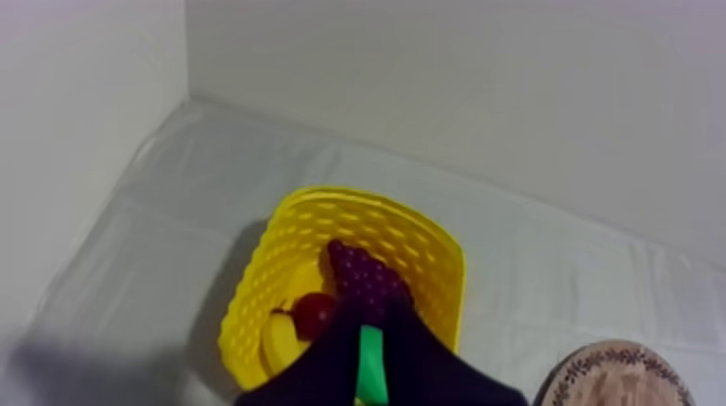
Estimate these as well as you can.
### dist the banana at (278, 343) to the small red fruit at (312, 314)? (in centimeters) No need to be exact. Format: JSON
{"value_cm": 5}

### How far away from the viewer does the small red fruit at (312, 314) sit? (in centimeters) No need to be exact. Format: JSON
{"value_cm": 41}

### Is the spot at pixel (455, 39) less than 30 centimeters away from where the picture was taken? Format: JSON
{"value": false}

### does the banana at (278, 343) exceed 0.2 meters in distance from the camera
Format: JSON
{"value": true}

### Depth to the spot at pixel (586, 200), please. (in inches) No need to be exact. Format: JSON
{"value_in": 25}

